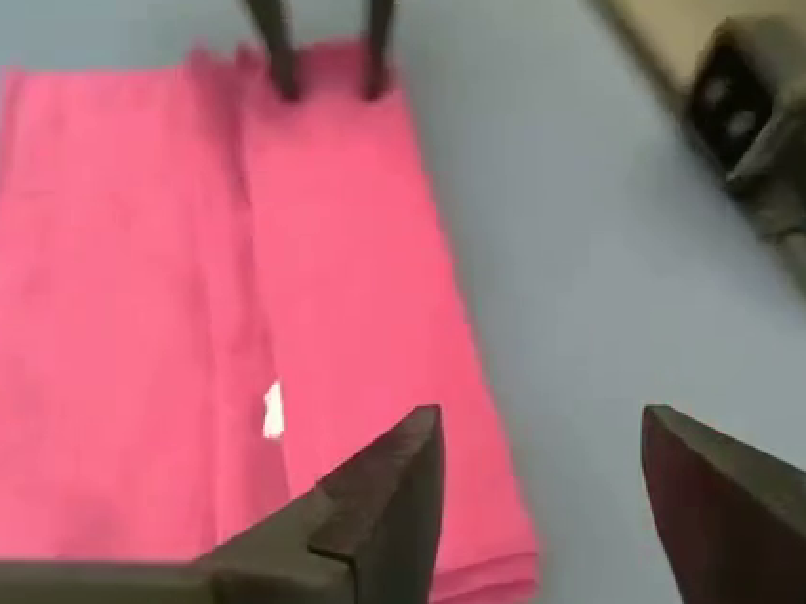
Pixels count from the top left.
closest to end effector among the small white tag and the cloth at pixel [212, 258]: the small white tag
